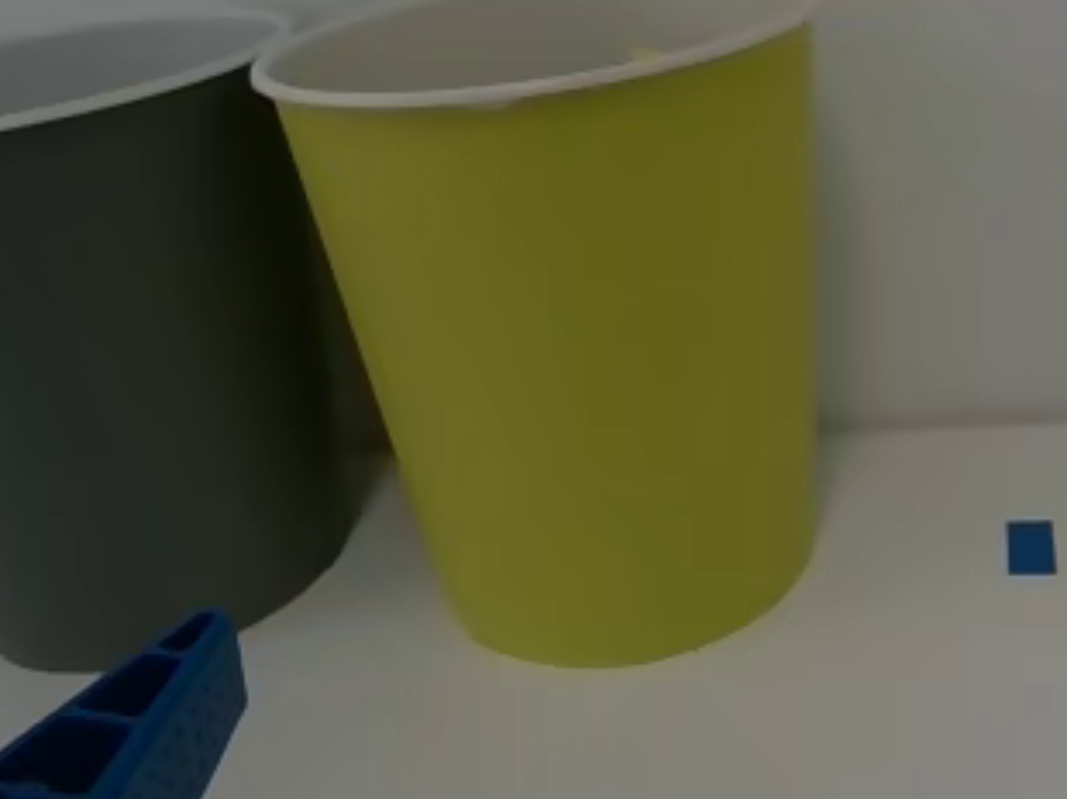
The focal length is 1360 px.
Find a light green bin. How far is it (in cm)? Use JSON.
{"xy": [597, 311], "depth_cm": 43.8}
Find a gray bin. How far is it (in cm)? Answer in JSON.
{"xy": [111, 332], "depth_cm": 47.4}
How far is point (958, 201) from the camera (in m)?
0.600
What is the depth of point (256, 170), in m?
0.507
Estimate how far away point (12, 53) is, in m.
0.581
